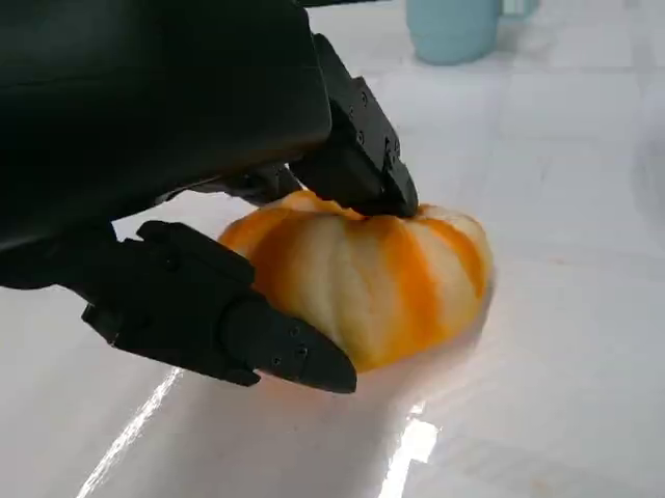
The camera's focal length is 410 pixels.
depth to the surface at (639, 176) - 20 cm
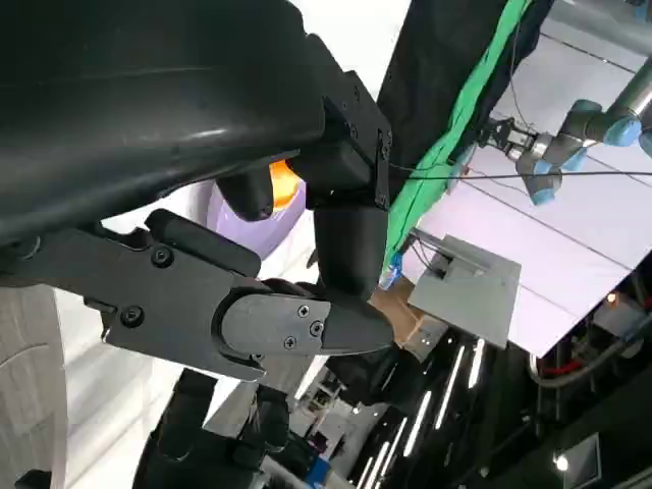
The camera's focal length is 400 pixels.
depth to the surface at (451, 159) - 119 cm
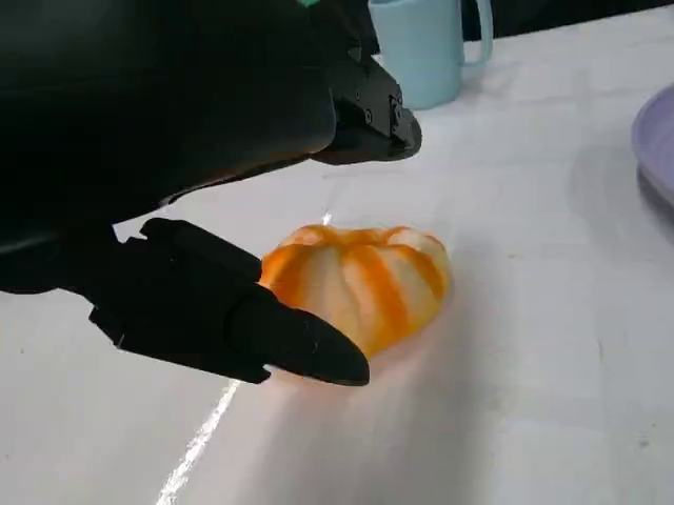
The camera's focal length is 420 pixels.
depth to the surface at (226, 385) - 22 cm
